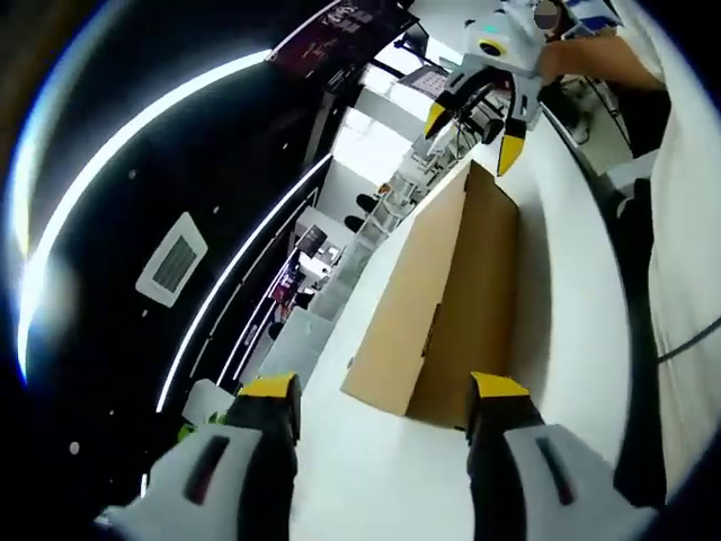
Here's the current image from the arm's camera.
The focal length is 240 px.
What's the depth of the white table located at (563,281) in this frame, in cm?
It's about 16.6 centimetres away.
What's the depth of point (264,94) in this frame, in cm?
Point (264,94) sits about 202.3 centimetres away.
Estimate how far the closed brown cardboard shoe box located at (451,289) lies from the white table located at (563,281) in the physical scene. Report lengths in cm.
~11.2 centimetres
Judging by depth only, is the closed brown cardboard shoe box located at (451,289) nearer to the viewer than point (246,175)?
yep
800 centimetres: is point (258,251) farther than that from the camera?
nope
